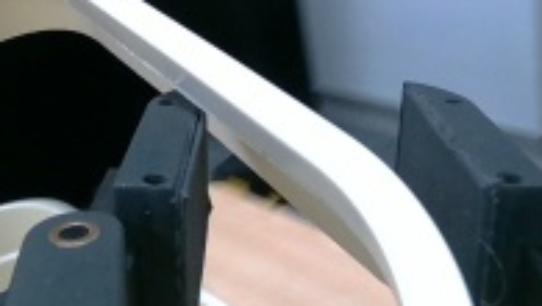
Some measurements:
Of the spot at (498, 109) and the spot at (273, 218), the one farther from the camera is the spot at (498, 109).
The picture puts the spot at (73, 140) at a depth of 1.60 m.
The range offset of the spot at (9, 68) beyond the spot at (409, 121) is 1.32 m.
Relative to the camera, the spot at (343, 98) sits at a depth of 2.09 m.
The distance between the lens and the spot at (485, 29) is 1.58 m.
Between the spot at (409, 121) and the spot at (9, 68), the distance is 1.49 m.
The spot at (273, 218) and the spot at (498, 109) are 1.19 m apart.
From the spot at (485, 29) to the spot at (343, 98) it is 0.62 m.
